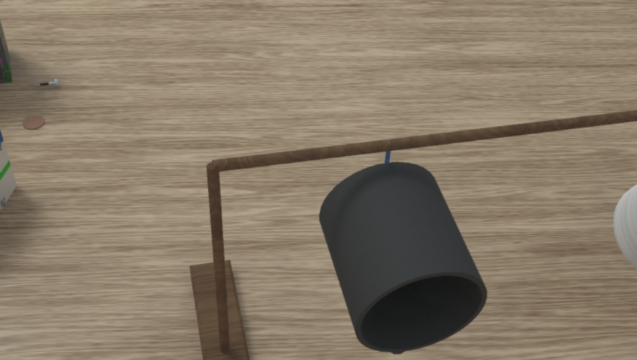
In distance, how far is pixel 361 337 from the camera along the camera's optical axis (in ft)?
1.38

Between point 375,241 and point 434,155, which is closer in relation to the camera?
point 375,241

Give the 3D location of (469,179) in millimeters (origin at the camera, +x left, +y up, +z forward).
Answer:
(-129, 0, 676)

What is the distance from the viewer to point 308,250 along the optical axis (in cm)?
60.7

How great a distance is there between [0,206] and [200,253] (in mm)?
167

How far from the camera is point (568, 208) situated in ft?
2.14

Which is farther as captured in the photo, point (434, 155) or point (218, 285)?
point (434, 155)

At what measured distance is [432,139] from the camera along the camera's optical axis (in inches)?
17.10

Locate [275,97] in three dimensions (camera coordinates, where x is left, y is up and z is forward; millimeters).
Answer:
(41, 79, 753)

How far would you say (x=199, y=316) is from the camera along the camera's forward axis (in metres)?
0.54

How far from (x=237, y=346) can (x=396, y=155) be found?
0.25 meters

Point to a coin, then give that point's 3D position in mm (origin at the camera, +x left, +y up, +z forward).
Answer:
(33, 122), at (255, 51, 707)

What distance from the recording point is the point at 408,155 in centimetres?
69.6

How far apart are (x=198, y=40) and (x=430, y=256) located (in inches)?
19.50

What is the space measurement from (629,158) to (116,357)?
1.542ft

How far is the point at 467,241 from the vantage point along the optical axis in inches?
24.43

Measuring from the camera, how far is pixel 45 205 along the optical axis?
0.63m
